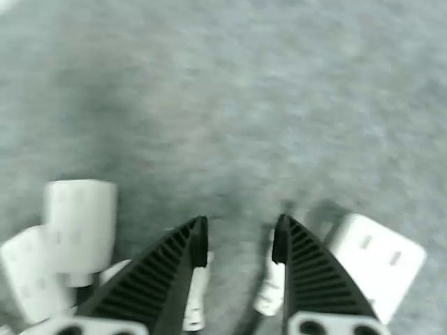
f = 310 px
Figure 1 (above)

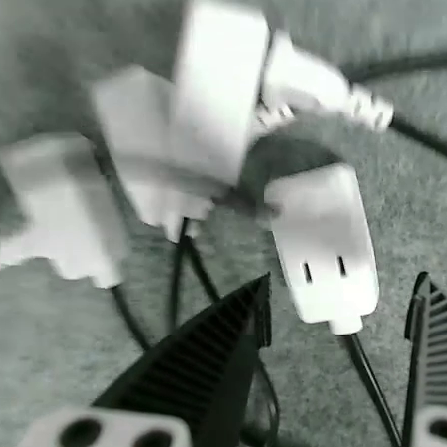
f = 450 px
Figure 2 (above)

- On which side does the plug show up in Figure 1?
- Right.
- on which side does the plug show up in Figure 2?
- Right.
